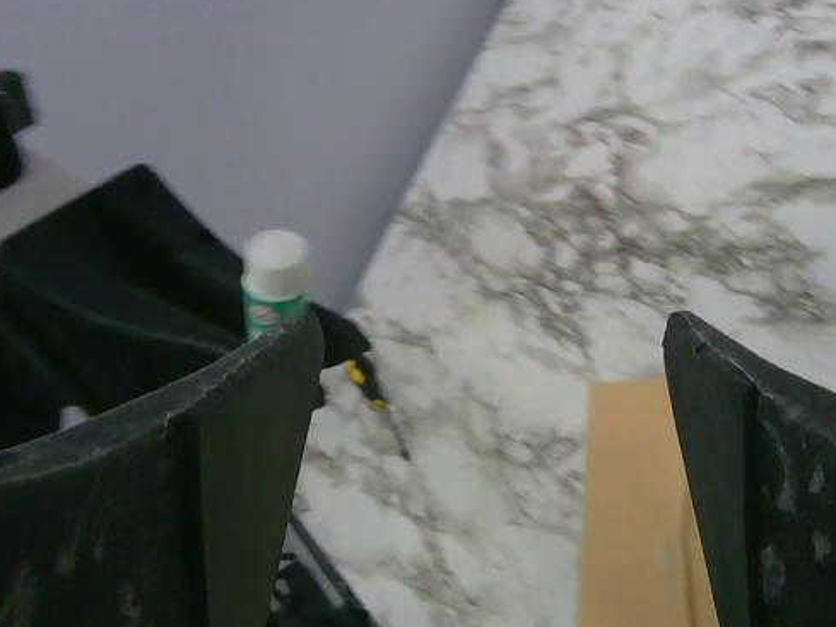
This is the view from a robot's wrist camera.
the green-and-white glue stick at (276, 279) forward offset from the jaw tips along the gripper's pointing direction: 4 cm
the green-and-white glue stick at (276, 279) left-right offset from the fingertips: 7 cm to the left
